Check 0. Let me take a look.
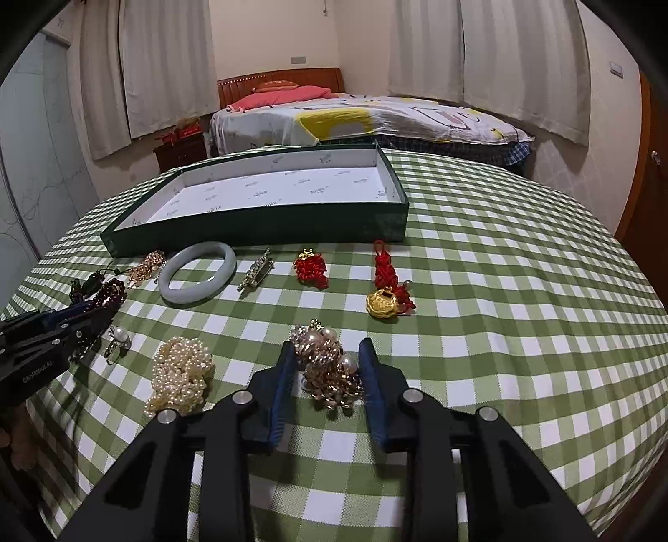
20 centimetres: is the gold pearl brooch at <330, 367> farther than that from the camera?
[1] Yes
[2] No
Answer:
2
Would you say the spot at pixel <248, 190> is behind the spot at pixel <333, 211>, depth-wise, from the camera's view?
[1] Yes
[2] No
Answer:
1
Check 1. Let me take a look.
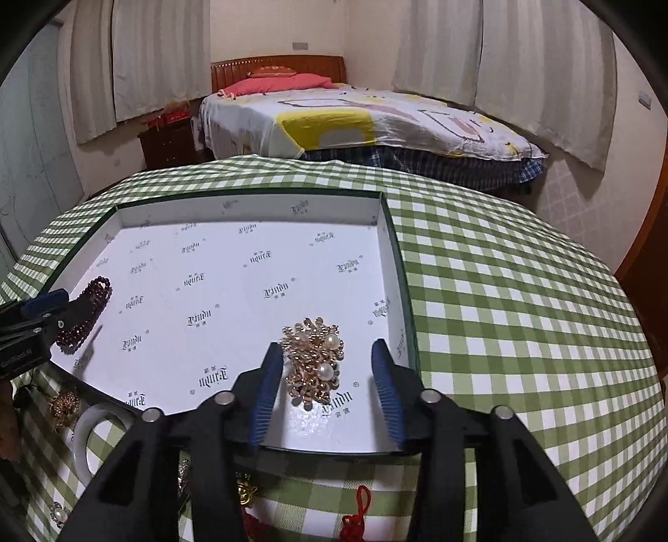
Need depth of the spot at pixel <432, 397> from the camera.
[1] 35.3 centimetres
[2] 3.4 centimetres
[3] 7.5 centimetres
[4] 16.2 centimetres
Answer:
3
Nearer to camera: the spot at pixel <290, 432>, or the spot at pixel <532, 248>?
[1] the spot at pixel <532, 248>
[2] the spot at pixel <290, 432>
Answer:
2
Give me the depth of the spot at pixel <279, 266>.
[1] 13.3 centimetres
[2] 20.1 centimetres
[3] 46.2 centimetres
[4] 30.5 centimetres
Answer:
2
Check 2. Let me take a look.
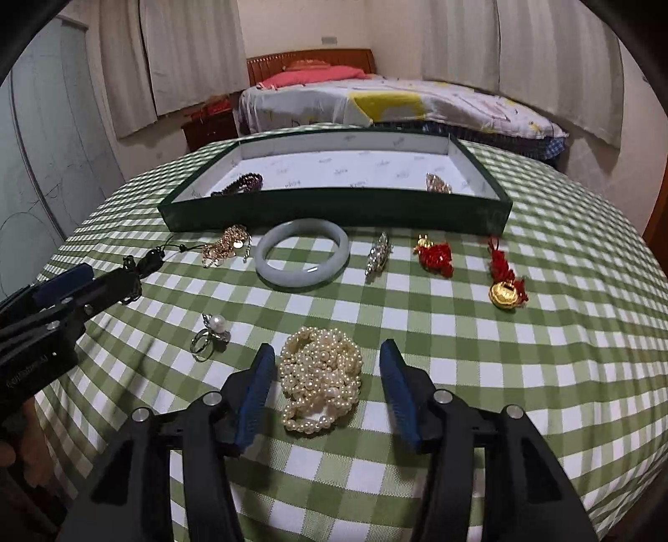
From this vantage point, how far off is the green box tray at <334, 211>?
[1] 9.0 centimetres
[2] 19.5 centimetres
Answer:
2
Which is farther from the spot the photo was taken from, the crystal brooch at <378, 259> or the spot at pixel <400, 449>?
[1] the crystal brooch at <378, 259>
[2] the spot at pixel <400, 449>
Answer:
1
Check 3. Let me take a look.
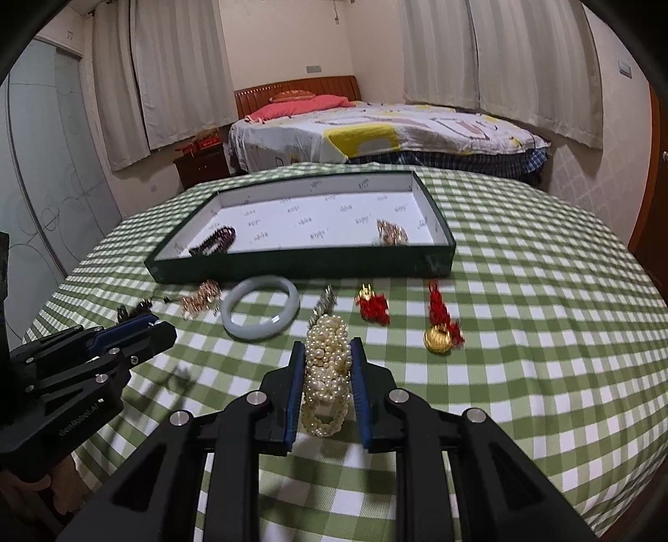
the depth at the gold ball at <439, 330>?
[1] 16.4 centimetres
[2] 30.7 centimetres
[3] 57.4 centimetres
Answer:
1
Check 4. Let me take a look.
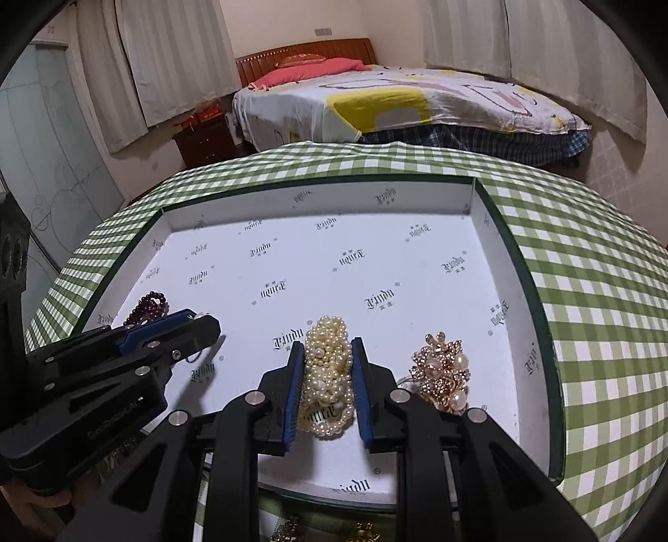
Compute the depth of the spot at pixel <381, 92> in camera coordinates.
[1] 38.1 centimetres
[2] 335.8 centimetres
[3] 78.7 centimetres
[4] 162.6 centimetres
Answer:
1
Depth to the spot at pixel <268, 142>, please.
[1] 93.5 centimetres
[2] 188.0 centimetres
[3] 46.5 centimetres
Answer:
1
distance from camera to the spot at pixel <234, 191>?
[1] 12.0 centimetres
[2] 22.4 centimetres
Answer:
2
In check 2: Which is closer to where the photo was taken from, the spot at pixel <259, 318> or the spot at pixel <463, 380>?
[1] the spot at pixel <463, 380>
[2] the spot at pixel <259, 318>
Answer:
1
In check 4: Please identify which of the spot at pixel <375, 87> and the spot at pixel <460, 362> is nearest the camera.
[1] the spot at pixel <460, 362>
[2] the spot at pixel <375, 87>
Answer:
1
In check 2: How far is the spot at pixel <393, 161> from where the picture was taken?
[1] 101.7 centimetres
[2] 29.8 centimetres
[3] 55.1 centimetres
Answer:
2
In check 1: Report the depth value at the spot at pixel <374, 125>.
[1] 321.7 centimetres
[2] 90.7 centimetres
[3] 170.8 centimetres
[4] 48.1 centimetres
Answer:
4
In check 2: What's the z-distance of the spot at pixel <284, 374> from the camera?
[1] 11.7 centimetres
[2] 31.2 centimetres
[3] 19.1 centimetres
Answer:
1
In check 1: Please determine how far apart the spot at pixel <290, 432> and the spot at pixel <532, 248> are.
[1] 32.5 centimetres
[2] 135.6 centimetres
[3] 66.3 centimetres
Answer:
1
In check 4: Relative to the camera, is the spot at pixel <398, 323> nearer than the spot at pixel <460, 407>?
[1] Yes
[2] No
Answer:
2
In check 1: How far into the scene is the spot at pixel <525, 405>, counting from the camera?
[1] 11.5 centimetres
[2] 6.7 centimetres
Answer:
1
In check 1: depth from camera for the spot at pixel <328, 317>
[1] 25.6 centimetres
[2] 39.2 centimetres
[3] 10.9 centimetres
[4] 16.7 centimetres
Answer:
4
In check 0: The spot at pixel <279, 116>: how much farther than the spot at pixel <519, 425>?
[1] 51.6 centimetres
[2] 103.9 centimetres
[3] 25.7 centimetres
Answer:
1
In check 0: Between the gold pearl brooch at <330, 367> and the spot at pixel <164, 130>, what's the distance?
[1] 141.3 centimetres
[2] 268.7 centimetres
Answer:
2
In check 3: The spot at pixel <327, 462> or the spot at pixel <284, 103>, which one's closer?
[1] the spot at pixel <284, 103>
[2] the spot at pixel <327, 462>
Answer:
2
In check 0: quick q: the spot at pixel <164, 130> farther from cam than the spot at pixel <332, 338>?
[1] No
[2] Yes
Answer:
2
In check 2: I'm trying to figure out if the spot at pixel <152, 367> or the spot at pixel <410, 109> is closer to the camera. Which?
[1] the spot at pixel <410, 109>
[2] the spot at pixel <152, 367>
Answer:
2
